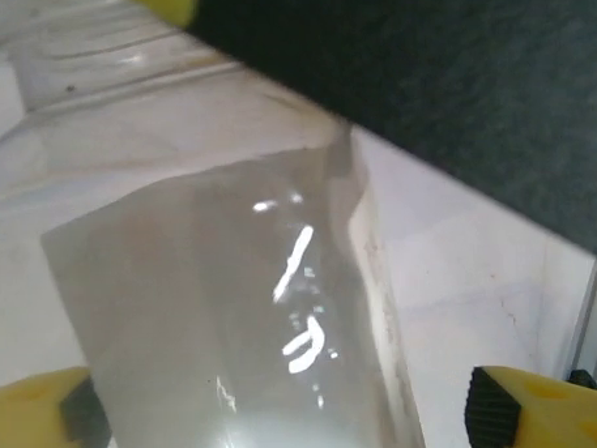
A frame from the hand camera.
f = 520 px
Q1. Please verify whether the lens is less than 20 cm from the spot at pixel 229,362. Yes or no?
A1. no

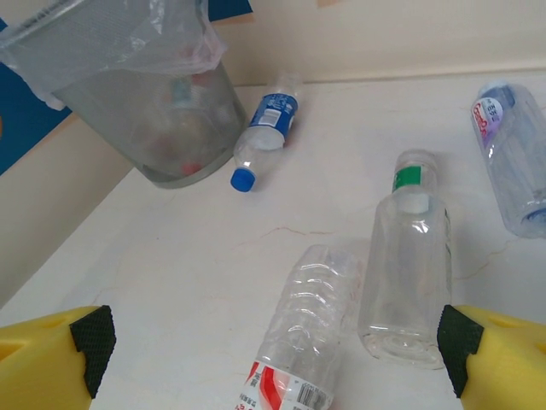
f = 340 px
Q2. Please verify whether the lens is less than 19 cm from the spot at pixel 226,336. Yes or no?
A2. no

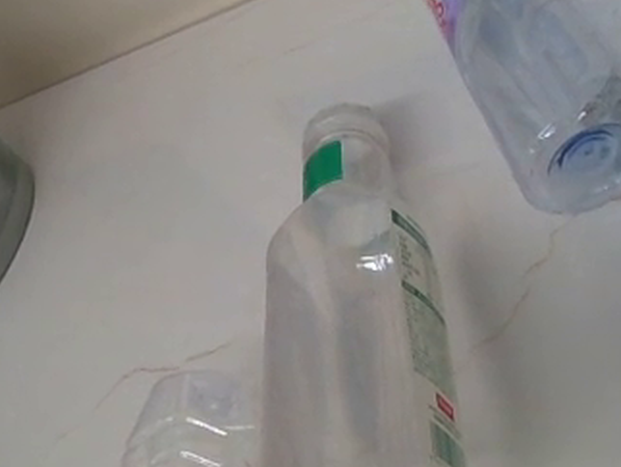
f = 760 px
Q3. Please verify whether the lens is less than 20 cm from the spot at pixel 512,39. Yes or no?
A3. no

